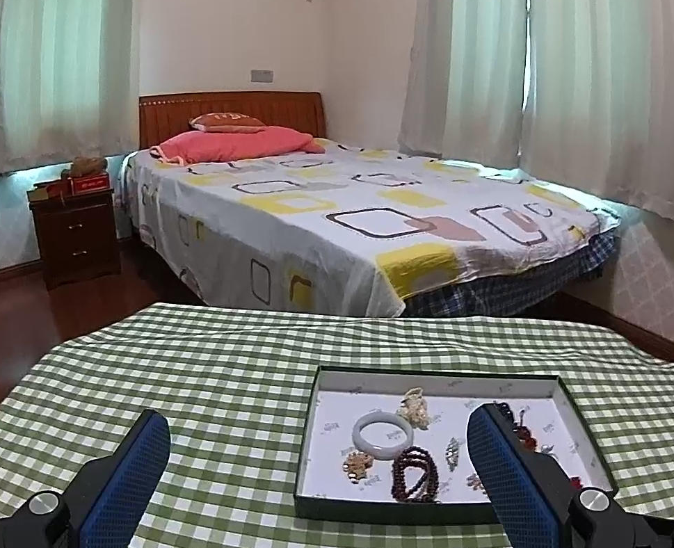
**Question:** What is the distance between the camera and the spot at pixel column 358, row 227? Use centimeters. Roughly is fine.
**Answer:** roughly 97 centimeters

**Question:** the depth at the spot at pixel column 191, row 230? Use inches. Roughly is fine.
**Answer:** roughly 56 inches

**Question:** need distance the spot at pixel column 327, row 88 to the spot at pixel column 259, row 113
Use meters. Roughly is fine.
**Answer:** roughly 0.58 meters

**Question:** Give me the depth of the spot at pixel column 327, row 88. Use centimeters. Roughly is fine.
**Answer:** roughly 295 centimeters

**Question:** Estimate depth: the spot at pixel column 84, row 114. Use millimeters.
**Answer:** roughly 1982 millimeters

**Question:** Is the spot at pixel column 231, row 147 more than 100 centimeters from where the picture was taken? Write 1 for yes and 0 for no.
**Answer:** 1

